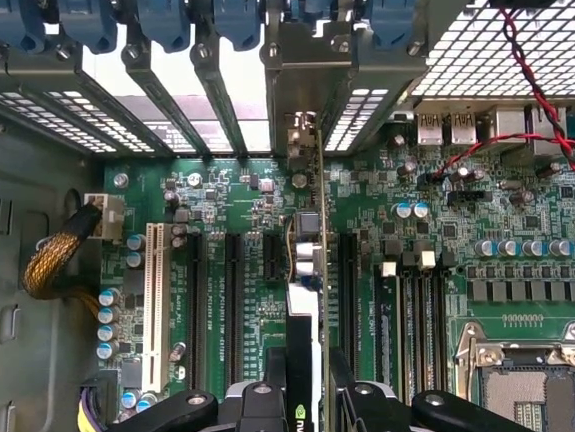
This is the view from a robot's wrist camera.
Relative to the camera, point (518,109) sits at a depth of 19.7 centimetres.
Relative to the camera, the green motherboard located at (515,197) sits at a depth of 22.1 centimetres.
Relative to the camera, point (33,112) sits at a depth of 14.3 centimetres.
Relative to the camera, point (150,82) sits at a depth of 12.2 centimetres.
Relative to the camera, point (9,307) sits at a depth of 15.2 centimetres.
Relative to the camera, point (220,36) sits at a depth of 10.9 centimetres.
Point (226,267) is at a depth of 21.5 centimetres.
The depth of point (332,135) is 18.0 centimetres.
